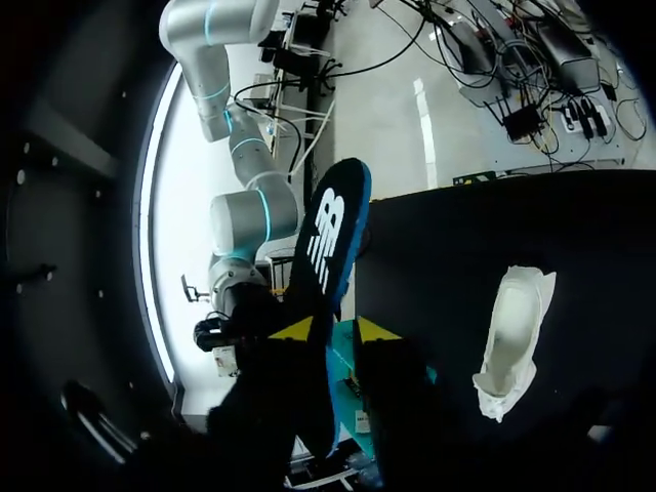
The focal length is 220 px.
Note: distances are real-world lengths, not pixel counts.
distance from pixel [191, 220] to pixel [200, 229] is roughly 0.6 feet
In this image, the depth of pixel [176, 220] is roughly 7.8 feet.
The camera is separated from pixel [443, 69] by 3.3 feet.
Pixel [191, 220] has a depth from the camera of 8.1 feet.
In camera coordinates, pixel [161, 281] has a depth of 7.5 feet.
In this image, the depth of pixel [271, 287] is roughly 8.3 feet.
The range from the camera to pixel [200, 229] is 8.3 feet.
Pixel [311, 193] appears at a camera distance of 10.9 feet.
